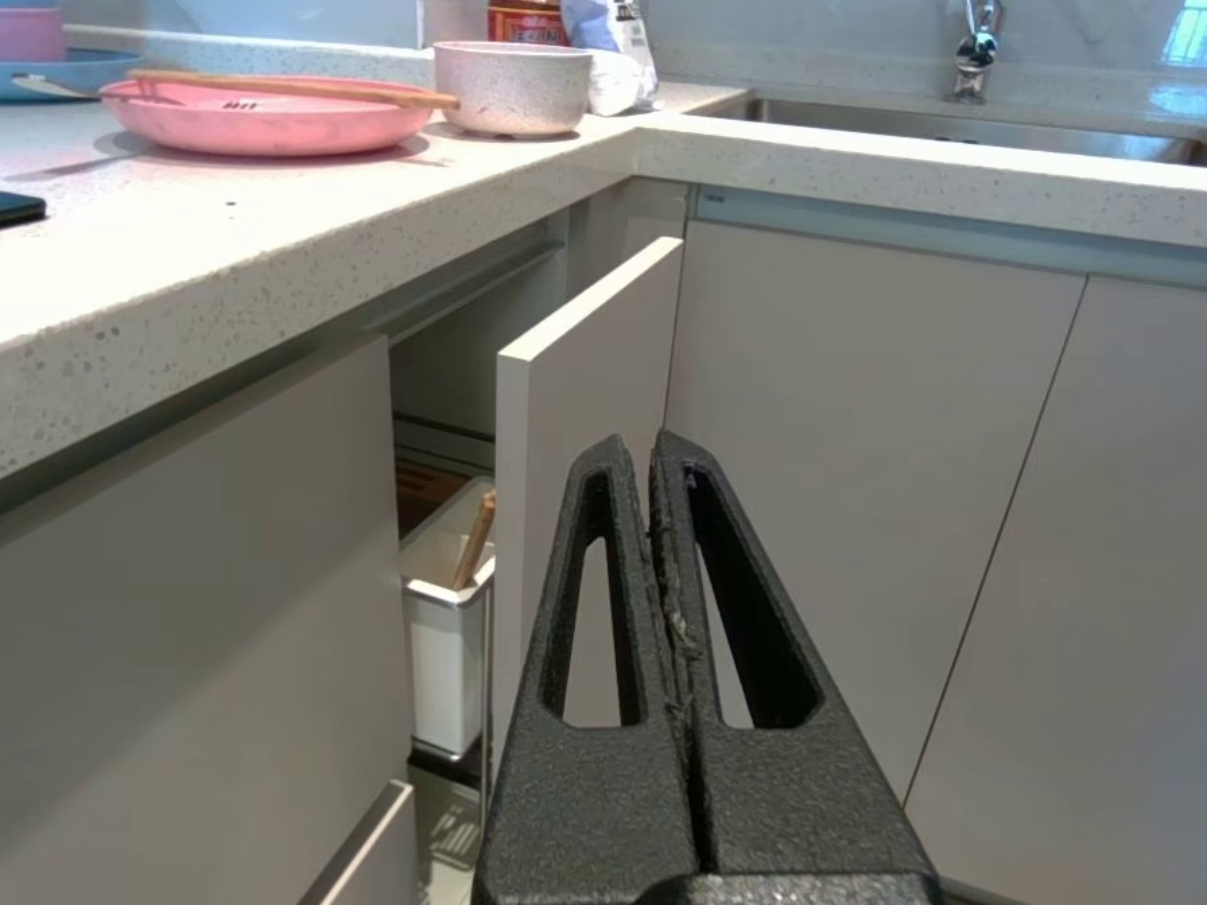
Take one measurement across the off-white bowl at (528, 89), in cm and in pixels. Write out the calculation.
Actual size ≈ 10.6 cm
Edge pixels: (437, 85), (588, 93)
Size in pixels = √((588 - 437)² + (93 - 85)²) = 151 px
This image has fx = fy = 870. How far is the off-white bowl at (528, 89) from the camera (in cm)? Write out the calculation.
Depth = focal length · actual size / size in pixels = 870 · 10.6 / 151 = 61.1 cm
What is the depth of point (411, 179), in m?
0.473
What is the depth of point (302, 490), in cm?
44.9
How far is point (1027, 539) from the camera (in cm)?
75.7
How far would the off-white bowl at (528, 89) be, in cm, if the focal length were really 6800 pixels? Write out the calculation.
Depth = focal length · actual size / size in pixels = 6800 · 10.6 / 151 = 477.4 cm
